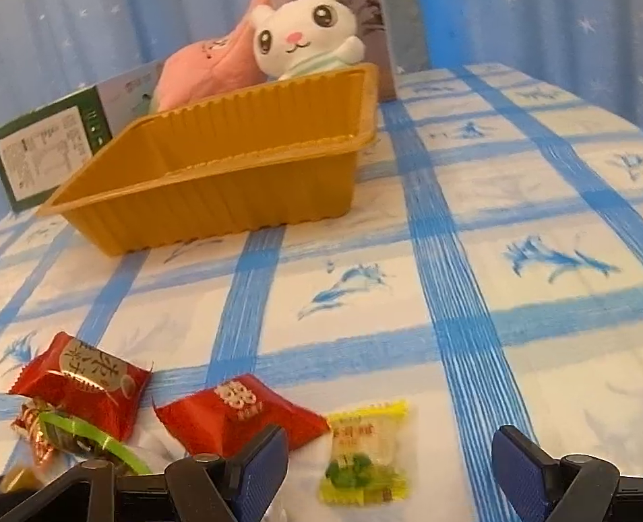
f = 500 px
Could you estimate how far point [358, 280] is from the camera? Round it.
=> About 11 inches.
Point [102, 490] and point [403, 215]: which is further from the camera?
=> Point [403, 215] is deeper.
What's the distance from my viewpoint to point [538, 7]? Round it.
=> Point [538, 7] sits about 27 inches away.
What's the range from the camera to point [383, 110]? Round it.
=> Roughly 23 inches from the viewpoint.
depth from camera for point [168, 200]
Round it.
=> It's 14 inches away.
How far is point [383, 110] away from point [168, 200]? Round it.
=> approx 13 inches
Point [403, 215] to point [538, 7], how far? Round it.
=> Straight line: 23 inches.
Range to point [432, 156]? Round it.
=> Roughly 16 inches.
